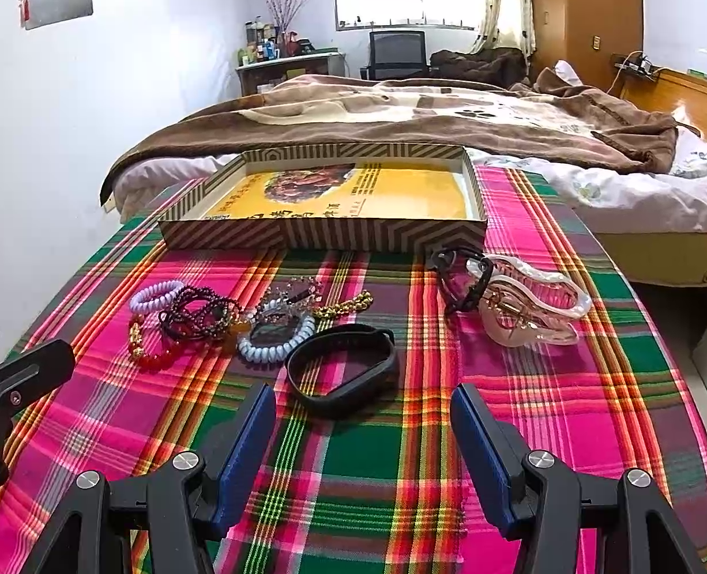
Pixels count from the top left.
Query: Answer this for the image: point 292,170 closer to the camera than point 151,385? (yes/no)
Result: no
Query: How far back from the lens is point 243,360? A rough figure will do.
Result: 0.22 m
Query: As seen in the photo, which lies farther from the camera: point 537,443 or point 597,174?
Result: point 597,174
Query: Which one is less deep in the scene, point 315,505 or point 583,185?
Result: point 315,505
Query: Distance, point 315,505 to point 292,170? A rough figure will do.
Result: 0.46 m
Query: distance point 583,185 and point 243,360
A rough figure will do.
Result: 0.72 m
